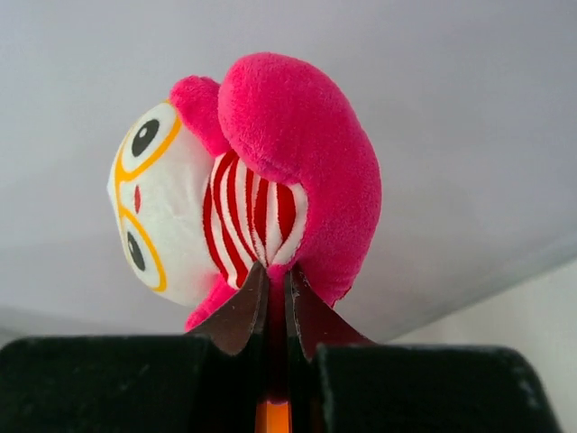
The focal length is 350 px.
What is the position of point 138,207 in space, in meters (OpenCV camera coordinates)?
(-0.073, -0.006, 0.170)

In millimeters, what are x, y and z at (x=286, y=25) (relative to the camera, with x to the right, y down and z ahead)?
(-2, -176, 319)

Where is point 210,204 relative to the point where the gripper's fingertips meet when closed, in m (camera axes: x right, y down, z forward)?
(-0.030, -0.027, 0.005)

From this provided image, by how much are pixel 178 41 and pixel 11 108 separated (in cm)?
21.2

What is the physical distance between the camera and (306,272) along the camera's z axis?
0.14 m

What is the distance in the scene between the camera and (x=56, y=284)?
62.0cm

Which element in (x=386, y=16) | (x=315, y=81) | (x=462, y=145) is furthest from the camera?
(x=462, y=145)

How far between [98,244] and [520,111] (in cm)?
58.6

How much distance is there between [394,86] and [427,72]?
0.03 metres

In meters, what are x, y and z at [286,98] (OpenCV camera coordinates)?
(-0.001, -0.041, 0.121)

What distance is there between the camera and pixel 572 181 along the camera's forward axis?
435 mm

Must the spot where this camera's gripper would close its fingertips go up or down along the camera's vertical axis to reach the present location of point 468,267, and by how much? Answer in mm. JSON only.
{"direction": "down", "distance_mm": 56}

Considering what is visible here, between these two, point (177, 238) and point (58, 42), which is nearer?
point (177, 238)

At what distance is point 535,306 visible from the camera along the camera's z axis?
46.5 cm

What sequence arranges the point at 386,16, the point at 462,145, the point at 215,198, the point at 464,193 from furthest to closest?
the point at 464,193
the point at 462,145
the point at 386,16
the point at 215,198

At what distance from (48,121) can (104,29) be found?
5.40 inches

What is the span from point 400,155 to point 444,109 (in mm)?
68

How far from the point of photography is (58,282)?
2.019ft

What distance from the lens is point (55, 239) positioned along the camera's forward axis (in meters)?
0.54

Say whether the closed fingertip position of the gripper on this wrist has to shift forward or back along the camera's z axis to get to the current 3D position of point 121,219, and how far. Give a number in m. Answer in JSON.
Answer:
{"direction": "forward", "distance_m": 0.034}

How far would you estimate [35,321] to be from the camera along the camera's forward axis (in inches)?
28.06

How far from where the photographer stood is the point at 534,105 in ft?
1.20

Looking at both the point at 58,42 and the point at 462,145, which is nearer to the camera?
the point at 58,42

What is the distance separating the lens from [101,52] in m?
0.34

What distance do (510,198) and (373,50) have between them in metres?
0.28

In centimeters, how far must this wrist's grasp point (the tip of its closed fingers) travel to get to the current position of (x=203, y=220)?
3.9

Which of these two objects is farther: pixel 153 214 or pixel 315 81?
pixel 153 214
